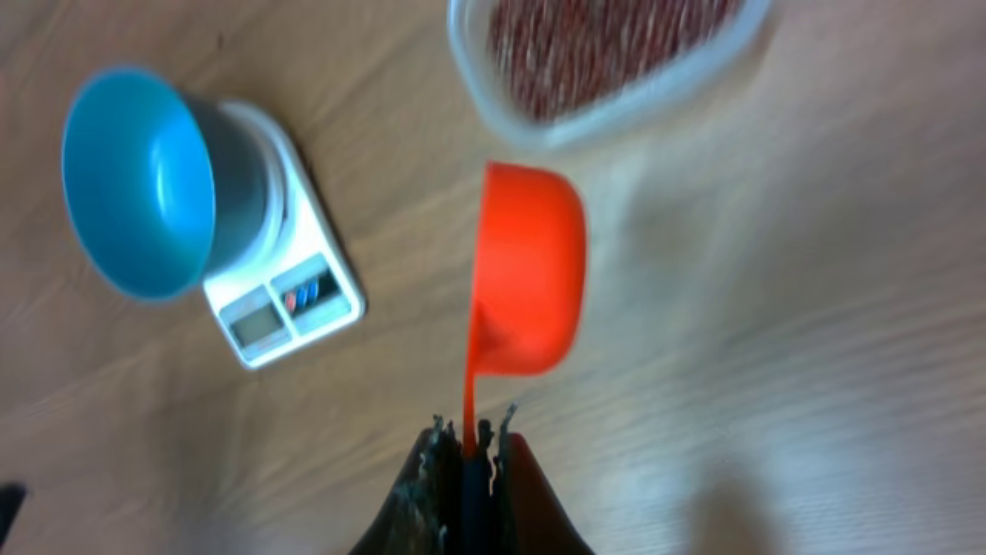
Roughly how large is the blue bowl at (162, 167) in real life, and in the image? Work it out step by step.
Physical size ≈ 16.5 cm
Edges: (92, 78), (217, 269)
Apparent size = √((217 - 92)² + (269 - 78)²) = 228 px
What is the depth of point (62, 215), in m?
0.571
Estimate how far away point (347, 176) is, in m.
0.413
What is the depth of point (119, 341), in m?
0.565
